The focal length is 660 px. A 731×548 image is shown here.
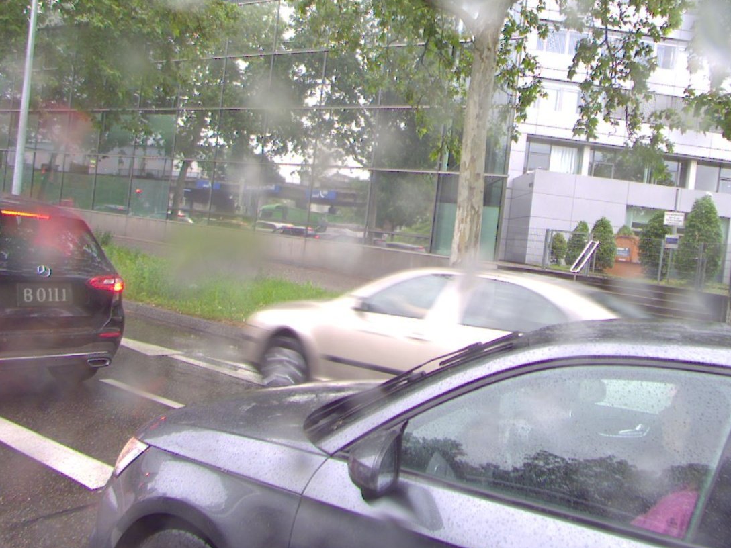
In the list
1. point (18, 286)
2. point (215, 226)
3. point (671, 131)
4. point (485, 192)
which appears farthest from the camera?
point (215, 226)

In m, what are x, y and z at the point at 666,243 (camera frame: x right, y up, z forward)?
(9.57, 0.93, 20.26)

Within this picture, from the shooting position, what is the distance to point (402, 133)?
1256 inches

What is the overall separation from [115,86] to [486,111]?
1272cm

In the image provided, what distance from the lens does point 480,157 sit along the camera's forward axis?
9.67m

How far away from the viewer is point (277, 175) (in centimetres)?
2439

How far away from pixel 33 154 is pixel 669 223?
2961cm

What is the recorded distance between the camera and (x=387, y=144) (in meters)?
29.4

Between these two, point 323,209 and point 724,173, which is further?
point 724,173

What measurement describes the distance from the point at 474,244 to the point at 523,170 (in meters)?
34.5

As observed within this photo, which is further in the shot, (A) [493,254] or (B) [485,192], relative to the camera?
(A) [493,254]

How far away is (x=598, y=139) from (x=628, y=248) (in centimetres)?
2149

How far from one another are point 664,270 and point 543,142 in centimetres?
2325

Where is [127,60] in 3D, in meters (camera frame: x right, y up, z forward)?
(-6.04, 5.28, 17.44)

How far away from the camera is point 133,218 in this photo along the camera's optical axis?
29.4 m

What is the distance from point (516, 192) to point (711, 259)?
22848mm

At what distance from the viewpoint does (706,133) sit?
26.0ft

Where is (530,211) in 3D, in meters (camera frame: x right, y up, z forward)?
(9.45, 3.46, 37.08)

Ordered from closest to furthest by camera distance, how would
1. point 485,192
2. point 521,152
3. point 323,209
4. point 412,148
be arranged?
point 485,192 → point 323,209 → point 412,148 → point 521,152

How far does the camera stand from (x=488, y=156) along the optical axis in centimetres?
962

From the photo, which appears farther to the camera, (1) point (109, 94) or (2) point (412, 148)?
(2) point (412, 148)

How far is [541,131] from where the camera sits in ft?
139

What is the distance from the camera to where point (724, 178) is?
144 feet
